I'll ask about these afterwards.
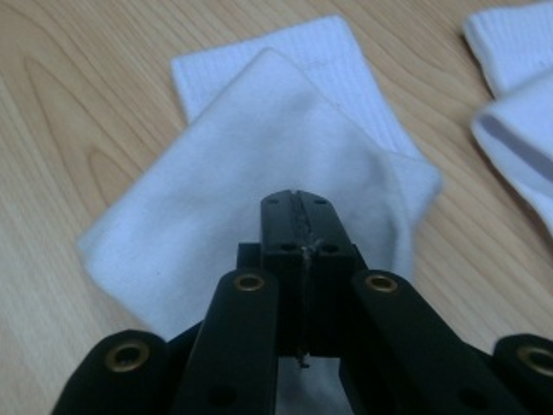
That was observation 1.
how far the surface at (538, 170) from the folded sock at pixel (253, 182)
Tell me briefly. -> About 94 mm apart.
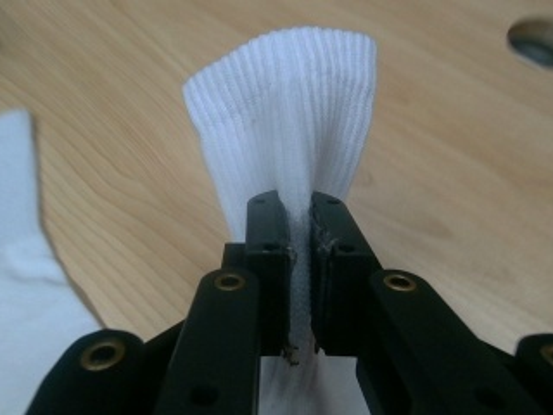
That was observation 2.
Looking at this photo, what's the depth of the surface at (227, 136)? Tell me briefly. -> The surface at (227, 136) sits about 124 mm away.
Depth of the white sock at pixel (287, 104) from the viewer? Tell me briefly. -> The depth is 105 mm.
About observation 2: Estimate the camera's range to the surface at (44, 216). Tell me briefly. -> The depth is 216 mm.
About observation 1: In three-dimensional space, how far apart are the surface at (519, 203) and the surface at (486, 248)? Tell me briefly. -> Best guess: 23 mm.
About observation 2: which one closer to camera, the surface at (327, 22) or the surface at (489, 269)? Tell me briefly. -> The nearer one is the surface at (489, 269).
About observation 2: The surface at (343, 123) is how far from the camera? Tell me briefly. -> Roughly 116 mm from the viewpoint.
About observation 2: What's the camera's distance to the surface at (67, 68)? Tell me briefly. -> Roughly 268 mm.
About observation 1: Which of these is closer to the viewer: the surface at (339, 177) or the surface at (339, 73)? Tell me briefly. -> I'd say the surface at (339, 177).
